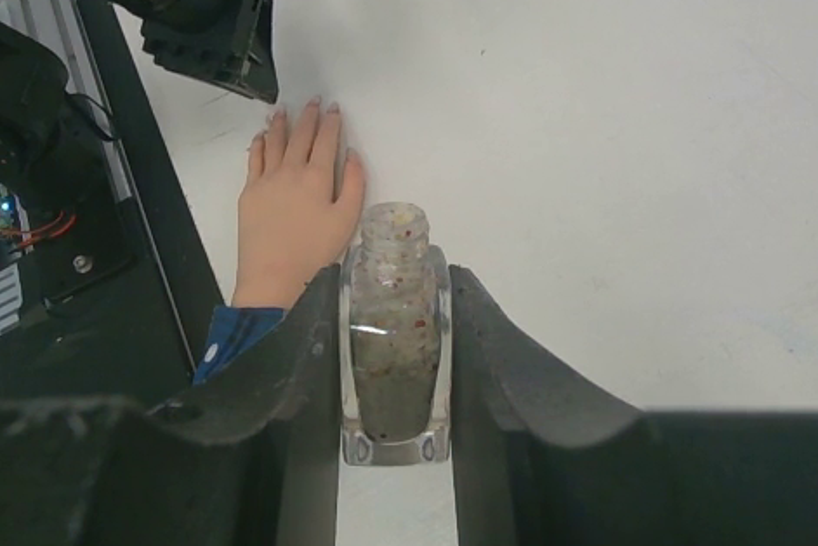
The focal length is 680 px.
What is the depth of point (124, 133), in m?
0.591
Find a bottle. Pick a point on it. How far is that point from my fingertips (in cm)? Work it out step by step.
Where the fingertips would meet: pixel (398, 285), depth ≈ 14.9 cm
Bottle: pixel (396, 326), depth ≈ 11.8 cm
Forward = object depth - fingertip depth = 11.8 - 14.9 = -3.1 cm
Right of the fingertips ≈ 0.0 cm
Down from the fingertips ≈ 0.3 cm
Straight-line distance = √(forward² + right² + down²) = √((-3.1)² + 0.0² + 0.3²) = 3.1 cm
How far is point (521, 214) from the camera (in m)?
0.486
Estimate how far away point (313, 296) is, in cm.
12.3
